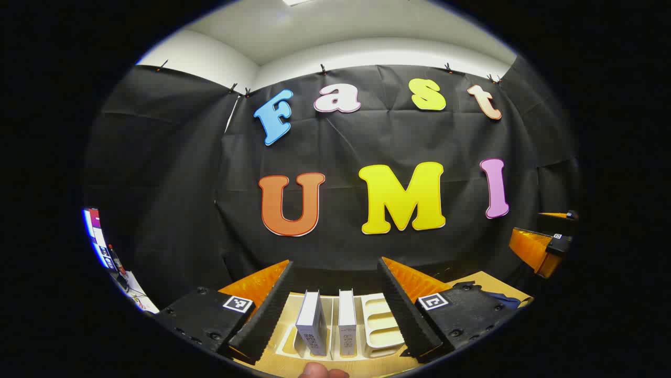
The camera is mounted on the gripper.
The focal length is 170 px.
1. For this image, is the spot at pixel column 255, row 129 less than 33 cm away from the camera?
No
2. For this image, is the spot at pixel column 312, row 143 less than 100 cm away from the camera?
Yes
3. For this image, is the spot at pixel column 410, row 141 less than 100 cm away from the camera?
Yes
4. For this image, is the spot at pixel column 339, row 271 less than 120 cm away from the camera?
Yes
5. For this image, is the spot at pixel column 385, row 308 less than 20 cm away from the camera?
No
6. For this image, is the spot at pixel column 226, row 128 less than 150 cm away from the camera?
Yes
